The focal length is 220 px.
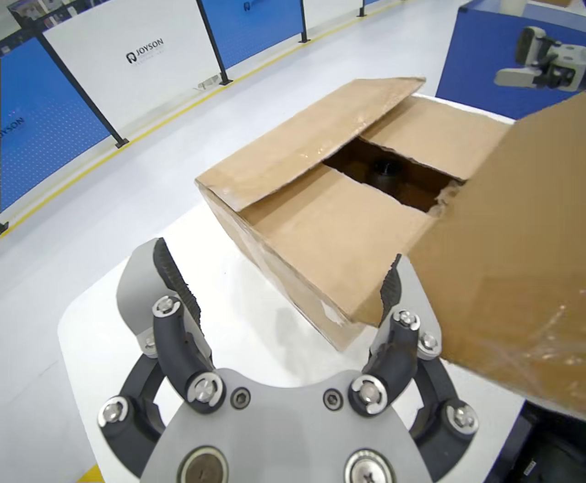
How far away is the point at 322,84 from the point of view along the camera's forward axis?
86.24 inches

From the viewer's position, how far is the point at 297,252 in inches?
7.33

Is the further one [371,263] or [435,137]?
[435,137]

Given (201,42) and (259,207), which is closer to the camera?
(259,207)

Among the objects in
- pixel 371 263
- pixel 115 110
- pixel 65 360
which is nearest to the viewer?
pixel 371 263

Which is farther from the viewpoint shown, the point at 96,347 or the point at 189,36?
the point at 189,36

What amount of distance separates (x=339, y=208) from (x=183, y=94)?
3.096 m

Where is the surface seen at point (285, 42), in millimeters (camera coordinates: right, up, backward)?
(20, 2843, -2921)

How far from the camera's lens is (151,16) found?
1869 mm

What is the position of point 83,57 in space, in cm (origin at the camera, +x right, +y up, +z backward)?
(-177.0, 166.7, -171.8)

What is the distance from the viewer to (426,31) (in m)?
2.639

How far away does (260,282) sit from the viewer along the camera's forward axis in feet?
1.146

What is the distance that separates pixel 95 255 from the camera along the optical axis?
146.7cm

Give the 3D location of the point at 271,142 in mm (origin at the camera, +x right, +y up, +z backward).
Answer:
(-16, 129, -271)

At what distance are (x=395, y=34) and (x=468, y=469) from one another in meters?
4.104

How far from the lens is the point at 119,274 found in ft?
1.346

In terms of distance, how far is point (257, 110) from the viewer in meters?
2.124

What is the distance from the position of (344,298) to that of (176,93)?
3.099 m

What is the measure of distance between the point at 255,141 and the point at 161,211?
1543 millimetres

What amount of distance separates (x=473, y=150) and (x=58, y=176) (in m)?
3.170

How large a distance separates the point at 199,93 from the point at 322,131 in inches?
121.96

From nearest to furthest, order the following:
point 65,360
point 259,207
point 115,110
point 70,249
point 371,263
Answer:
point 371,263 < point 259,207 < point 65,360 < point 70,249 < point 115,110

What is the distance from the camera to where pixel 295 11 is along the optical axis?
8.881ft
